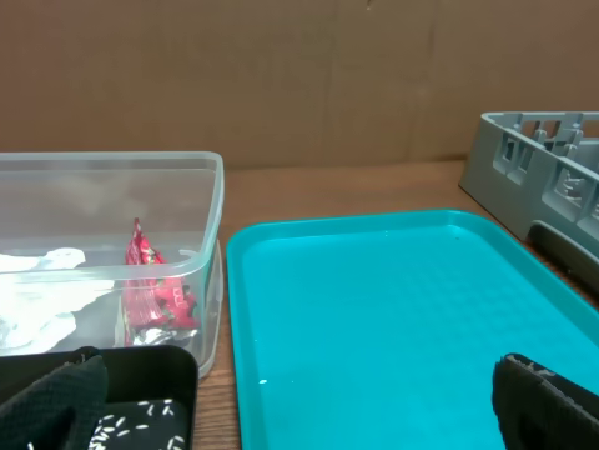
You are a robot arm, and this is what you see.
What depth does the camera see the plain brown board at pixel 277,75 at, in inches? Roughly is fine. Answer in JSON. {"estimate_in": 22}
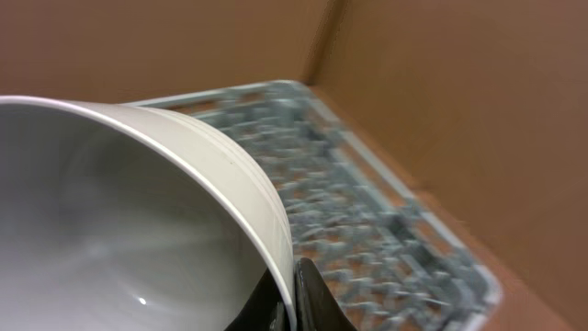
What depth does the camera see the white bowl at pixel 120,221 at, in inches? Roughly is fine. Answer in JSON. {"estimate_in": 5}
